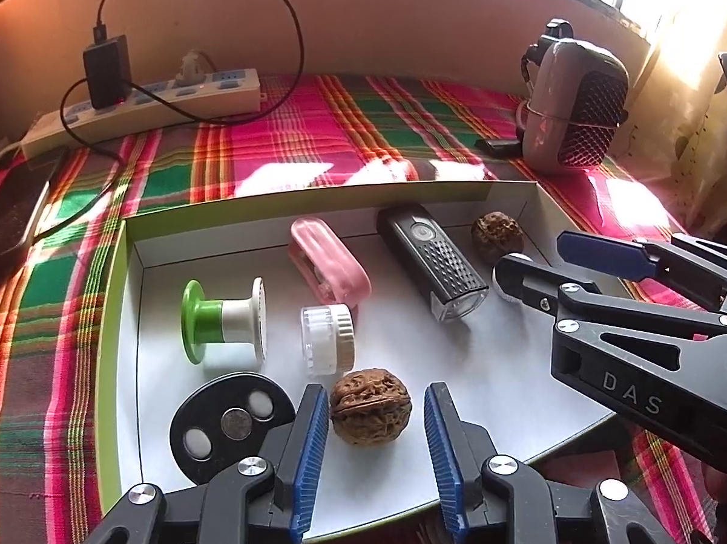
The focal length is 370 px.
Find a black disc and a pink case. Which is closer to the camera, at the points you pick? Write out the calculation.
Black disc: pixel (224, 422), depth ≈ 10.7 cm
Pink case: pixel (325, 263), depth ≈ 16.1 cm
Compare the depths: 10.7 < 16.1
Closer: black disc
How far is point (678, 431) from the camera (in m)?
0.069
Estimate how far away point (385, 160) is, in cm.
26.9
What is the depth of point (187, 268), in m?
0.175
